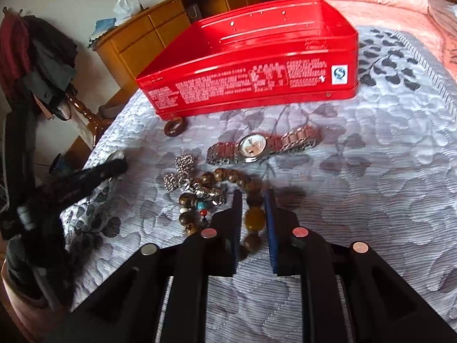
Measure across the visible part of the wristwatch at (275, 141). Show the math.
Physical size ≈ 9.8 cm
Endpoints: (206, 158), (317, 132)
Apparent size = √((317 - 206)² + (158 - 132)²) = 114 px
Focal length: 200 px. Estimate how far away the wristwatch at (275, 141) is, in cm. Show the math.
Depth = focal length · physical size / apparent size = 200 · 9.8 / 114 = 17.2 cm
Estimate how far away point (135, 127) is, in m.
0.264
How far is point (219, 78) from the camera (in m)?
0.185
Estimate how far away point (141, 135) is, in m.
0.244
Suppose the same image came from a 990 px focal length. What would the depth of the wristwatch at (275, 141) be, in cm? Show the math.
Depth = focal length · physical size / apparent size = 990 · 9.8 / 114 = 85.1 cm
